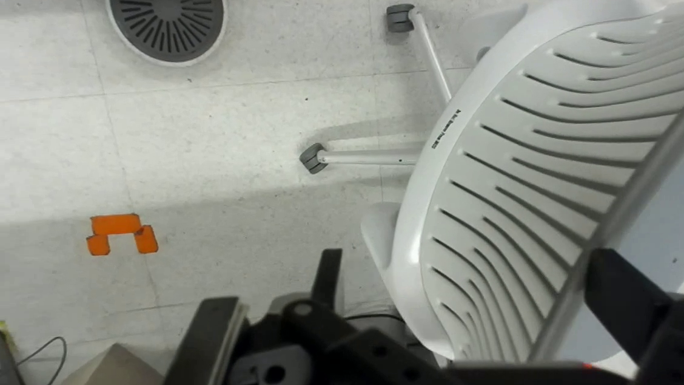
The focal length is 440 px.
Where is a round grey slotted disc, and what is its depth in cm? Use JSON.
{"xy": [170, 25], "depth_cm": 96.6}
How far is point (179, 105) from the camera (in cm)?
102.1
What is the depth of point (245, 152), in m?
1.076
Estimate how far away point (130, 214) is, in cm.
107.4
